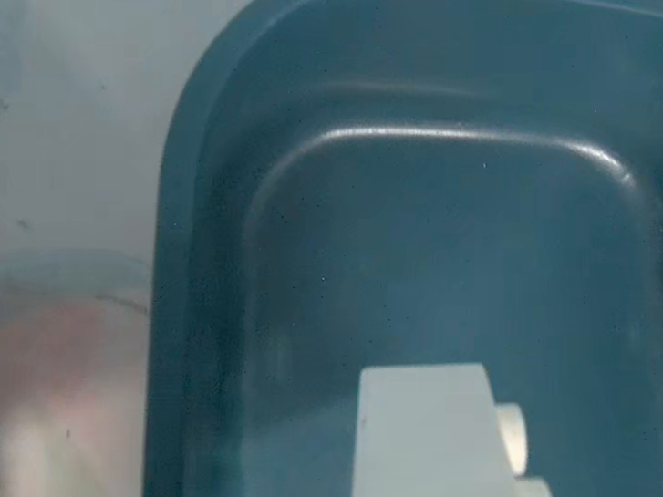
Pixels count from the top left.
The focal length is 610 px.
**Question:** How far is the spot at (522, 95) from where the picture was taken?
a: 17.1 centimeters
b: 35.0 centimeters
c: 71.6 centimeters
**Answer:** a

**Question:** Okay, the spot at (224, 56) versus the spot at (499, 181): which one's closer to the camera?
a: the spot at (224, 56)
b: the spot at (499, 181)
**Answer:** a

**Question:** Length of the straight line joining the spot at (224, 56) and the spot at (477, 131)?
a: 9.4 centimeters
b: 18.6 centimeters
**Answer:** a

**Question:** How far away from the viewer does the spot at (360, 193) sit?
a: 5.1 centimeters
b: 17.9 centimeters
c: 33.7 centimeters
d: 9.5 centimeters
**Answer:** b

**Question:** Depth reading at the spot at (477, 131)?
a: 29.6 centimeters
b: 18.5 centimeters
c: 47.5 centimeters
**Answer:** b

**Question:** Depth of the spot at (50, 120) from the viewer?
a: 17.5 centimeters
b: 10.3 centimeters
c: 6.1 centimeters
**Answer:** a

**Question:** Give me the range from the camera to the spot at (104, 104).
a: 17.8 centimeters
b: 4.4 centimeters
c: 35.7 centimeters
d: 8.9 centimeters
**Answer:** a

